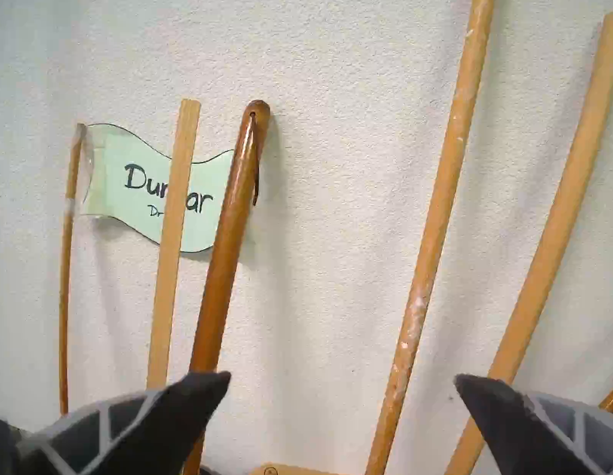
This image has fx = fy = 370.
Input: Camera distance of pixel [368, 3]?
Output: 424 mm.
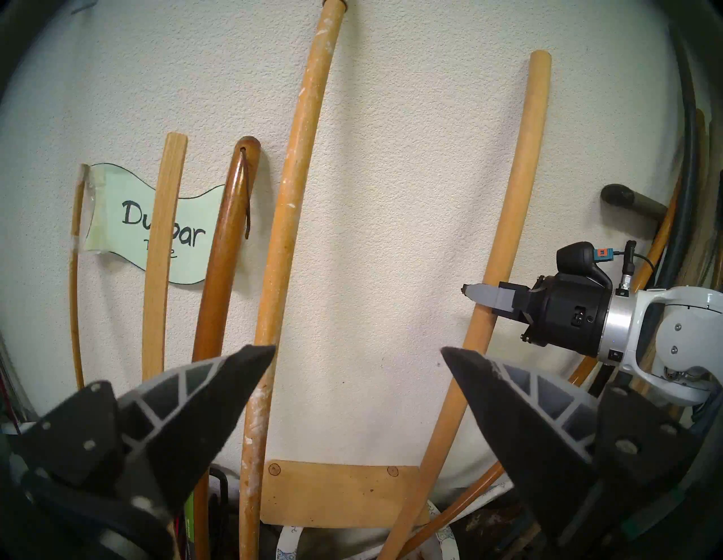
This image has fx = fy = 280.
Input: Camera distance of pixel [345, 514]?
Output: 500 mm.
